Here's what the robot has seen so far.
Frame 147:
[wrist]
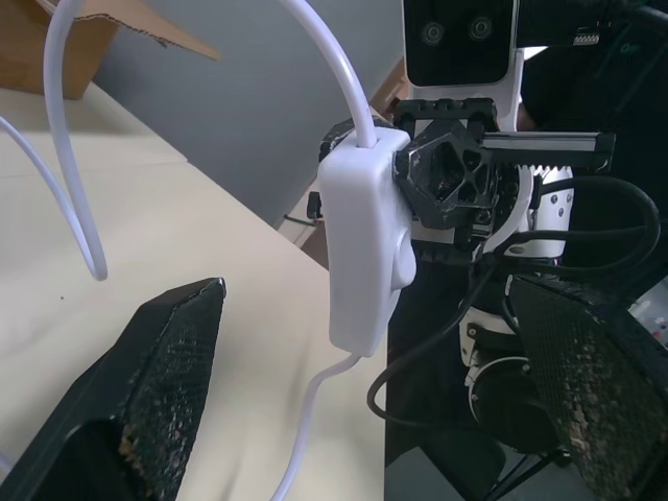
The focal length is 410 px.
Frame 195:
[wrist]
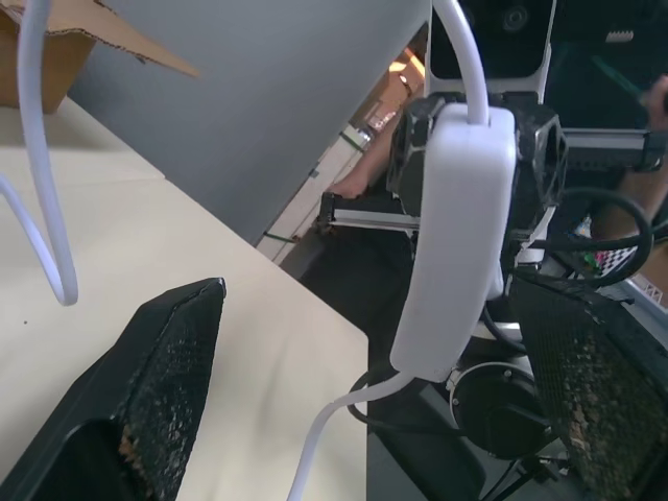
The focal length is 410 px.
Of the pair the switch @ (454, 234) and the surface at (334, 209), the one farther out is the surface at (334, 209).
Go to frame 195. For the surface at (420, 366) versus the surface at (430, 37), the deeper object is the surface at (430, 37).
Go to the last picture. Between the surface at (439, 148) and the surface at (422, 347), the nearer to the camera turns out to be the surface at (439, 148).
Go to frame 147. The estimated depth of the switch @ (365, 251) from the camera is 0.086m.
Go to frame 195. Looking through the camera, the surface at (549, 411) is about 0.082m away.
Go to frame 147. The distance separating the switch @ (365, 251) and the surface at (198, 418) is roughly 0.048m.
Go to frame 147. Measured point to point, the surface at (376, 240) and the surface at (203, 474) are 0.217m apart.
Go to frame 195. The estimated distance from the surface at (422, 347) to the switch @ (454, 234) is 0.029m.
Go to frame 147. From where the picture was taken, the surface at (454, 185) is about 0.109m away.
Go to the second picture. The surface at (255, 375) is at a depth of 0.361m.
